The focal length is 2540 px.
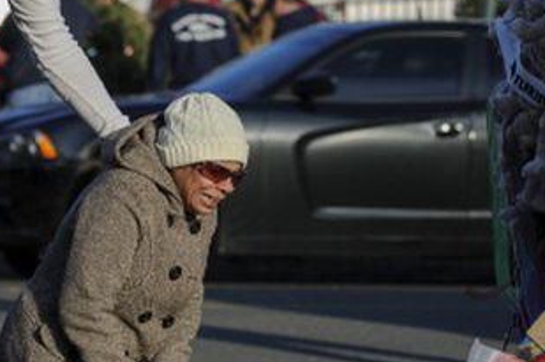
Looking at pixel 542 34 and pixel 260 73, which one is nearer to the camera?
pixel 542 34

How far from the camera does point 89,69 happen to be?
7210 millimetres

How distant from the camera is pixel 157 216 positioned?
6.62 m

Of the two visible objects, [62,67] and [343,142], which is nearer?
[62,67]

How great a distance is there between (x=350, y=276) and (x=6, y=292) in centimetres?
272

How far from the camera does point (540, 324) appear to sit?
653cm

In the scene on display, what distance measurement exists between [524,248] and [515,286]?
0.91ft

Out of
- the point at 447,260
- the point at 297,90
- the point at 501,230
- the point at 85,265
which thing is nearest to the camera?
the point at 85,265

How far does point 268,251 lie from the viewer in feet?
47.0

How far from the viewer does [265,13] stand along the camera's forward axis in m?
18.4

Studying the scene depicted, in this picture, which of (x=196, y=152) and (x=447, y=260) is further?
(x=447, y=260)

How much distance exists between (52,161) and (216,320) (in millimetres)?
1923

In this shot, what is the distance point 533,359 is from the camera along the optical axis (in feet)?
20.5

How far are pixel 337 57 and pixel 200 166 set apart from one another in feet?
27.1

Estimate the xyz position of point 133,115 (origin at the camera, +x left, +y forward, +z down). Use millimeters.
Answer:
(773, 14100, -362)

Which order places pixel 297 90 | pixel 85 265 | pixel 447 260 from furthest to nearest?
pixel 447 260
pixel 297 90
pixel 85 265

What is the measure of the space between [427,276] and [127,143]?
9.45 metres

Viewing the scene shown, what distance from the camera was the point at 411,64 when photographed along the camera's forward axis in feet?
48.7

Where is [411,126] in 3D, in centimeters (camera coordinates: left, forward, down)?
(-79, 1445, -31)

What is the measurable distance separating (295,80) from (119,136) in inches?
307

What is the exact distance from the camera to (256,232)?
46.8 ft

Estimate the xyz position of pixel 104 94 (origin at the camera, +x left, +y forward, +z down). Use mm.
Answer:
(470, 7127, -243)

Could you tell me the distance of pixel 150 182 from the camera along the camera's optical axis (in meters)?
6.61
